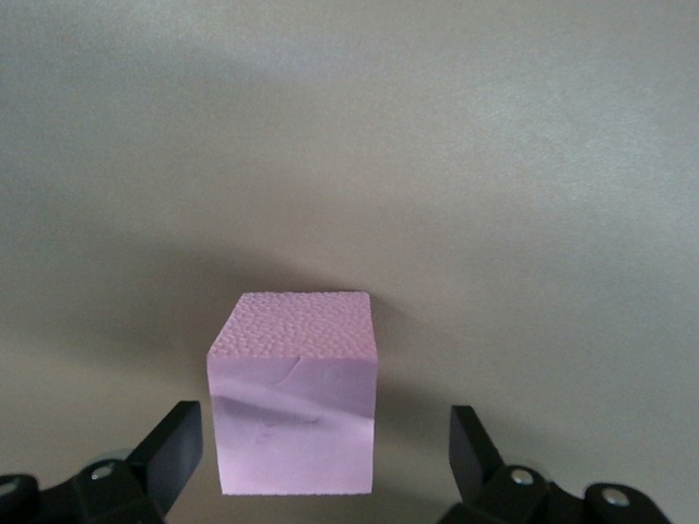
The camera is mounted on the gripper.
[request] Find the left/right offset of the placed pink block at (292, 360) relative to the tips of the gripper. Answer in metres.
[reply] Left: 0.010 m
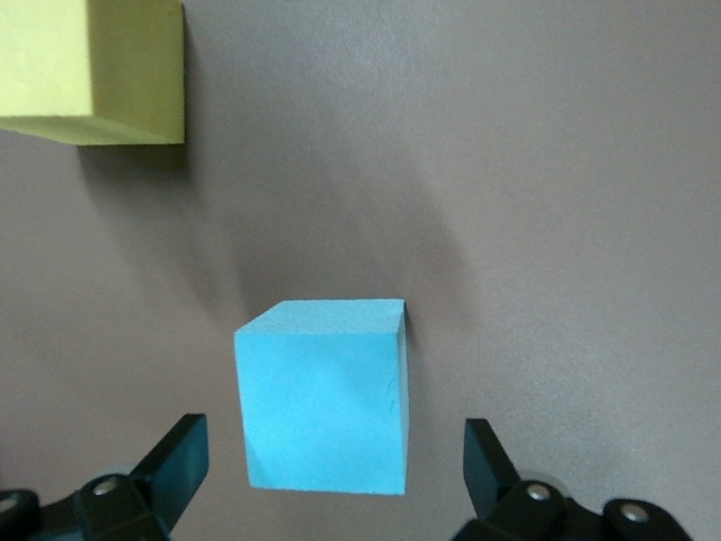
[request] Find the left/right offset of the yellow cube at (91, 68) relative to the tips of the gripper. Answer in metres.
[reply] Left: 0.084 m
